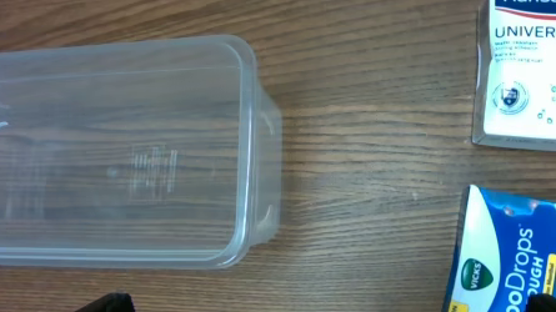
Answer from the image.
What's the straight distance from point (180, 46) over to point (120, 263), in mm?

135 mm.

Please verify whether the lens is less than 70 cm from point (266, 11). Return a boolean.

True

